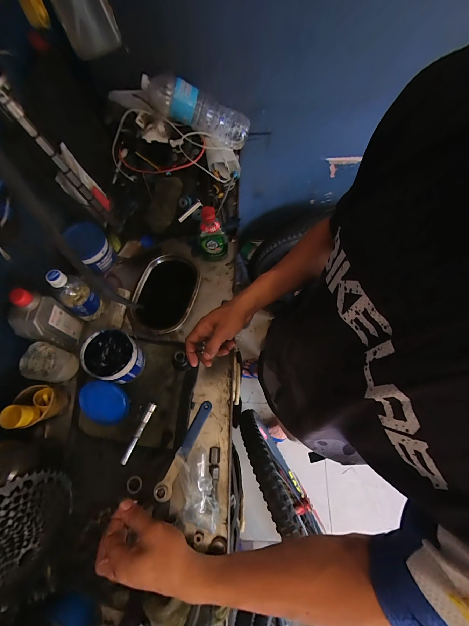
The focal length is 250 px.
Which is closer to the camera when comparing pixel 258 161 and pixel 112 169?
pixel 112 169

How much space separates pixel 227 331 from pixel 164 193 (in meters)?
0.480

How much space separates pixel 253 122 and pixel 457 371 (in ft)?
2.910

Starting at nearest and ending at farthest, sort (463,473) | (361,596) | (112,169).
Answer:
(463,473) → (361,596) → (112,169)

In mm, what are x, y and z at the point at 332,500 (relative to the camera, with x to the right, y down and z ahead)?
(497, 946, 1237)

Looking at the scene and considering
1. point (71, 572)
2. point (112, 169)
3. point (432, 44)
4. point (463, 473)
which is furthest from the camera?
point (432, 44)

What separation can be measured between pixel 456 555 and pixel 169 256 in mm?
680

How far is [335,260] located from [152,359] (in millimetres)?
458

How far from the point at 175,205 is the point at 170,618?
0.820 m

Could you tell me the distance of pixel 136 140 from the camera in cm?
78.1

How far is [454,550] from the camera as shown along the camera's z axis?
19.0cm

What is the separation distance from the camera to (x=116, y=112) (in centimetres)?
76.6

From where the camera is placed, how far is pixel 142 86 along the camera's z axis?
2.359ft

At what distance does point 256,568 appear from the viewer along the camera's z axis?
29.0 centimetres

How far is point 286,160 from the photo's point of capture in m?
0.975

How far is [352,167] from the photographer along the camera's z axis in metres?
0.951

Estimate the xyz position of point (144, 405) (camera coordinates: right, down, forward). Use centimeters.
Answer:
(-19.4, 20.0, 53.4)

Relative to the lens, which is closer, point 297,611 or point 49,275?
point 297,611

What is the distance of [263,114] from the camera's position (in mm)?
793

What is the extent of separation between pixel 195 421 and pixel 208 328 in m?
0.222

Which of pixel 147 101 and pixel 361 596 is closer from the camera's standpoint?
pixel 361 596

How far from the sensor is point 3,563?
0.340 m

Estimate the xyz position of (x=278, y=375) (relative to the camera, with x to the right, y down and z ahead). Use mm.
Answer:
(90, 129, 515)
